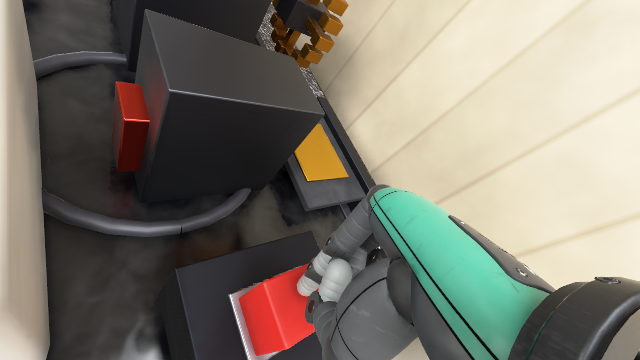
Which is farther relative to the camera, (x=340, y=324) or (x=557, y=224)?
(x=557, y=224)

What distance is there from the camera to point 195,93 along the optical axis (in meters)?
0.18

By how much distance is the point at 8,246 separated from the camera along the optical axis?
0.330 feet

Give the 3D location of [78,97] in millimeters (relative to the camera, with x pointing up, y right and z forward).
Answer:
(95, -277, 295)

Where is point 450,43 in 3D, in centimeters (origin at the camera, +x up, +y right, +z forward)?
(24.3, 23.2, 45.8)

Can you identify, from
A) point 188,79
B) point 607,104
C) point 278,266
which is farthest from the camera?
point 607,104

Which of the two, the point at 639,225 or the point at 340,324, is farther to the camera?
the point at 639,225

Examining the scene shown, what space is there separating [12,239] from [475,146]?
0.52 metres

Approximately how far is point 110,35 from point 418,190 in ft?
1.87

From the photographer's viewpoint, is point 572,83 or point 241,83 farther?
point 572,83

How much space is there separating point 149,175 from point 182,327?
13.6 cm

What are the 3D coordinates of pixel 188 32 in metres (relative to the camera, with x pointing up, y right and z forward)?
(0.124, -0.111, 0.217)

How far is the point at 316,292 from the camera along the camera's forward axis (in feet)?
0.48

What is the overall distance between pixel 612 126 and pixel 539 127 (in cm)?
7.2

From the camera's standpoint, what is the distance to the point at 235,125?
230 mm

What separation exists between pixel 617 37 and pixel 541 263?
0.31 metres

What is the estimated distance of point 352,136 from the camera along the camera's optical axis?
62.9 centimetres

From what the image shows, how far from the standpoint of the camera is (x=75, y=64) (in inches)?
12.28

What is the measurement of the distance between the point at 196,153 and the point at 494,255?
23.8 centimetres

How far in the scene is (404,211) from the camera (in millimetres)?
109

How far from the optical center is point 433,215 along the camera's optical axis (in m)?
0.10

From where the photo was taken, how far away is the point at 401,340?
0.294 ft

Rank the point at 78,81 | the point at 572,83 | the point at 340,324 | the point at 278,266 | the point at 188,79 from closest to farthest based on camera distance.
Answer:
1. the point at 340,324
2. the point at 188,79
3. the point at 278,266
4. the point at 78,81
5. the point at 572,83
